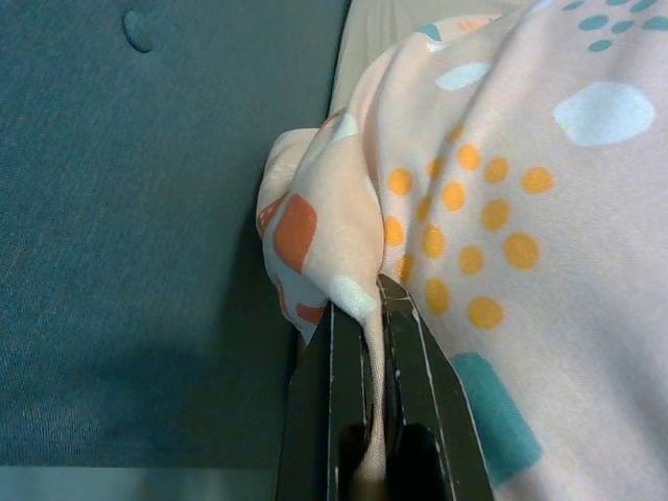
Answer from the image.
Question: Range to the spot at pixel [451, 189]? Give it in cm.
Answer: 10.8 cm

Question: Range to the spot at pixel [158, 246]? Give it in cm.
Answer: 23.6 cm

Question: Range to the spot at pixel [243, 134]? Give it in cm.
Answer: 32.3 cm

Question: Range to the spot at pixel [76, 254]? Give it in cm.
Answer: 18.9 cm

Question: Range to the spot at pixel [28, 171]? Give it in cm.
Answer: 17.0 cm

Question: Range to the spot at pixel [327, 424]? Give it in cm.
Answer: 6.5 cm

